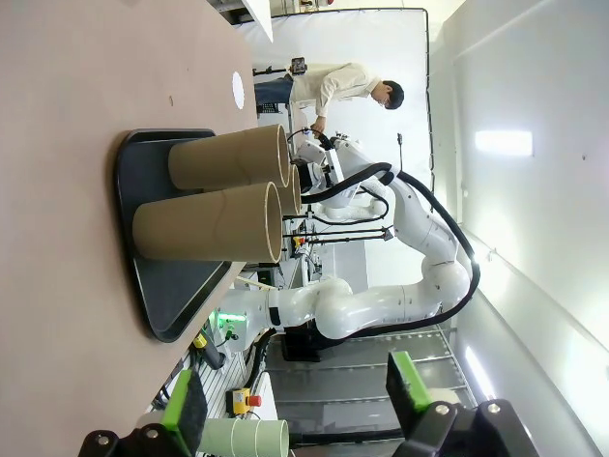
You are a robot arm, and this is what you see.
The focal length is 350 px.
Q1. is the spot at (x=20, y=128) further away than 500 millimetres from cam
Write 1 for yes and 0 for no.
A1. 0

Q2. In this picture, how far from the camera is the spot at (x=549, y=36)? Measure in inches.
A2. 72.8 inches

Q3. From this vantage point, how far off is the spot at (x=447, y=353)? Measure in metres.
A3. 3.499 metres

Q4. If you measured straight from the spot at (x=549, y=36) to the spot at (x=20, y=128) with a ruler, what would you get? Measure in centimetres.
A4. 294.7 centimetres

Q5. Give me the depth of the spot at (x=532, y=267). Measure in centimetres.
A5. 237.0 centimetres

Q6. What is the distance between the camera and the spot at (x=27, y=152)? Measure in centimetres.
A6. 20.3 centimetres

